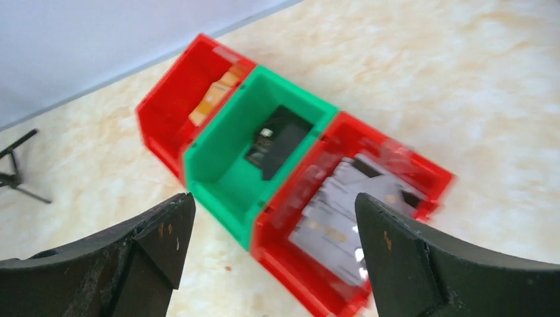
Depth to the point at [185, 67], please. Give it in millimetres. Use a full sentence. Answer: The range from the camera to the point at [185, 67] is 399 millimetres.
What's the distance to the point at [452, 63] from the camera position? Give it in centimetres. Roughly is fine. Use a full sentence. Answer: From the viewpoint of this photo, the point at [452, 63] is 35 centimetres away.
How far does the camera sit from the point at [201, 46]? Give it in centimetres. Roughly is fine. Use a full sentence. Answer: The distance between the lens and the point at [201, 46] is 39 centimetres.
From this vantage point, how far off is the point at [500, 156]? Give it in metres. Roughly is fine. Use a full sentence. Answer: The point at [500, 156] appears at a camera distance of 0.30 metres.
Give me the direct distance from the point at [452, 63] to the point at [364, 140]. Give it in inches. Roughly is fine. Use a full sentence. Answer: The actual distance between the point at [452, 63] and the point at [364, 140] is close to 7 inches.
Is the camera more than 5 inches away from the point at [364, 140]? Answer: Yes.
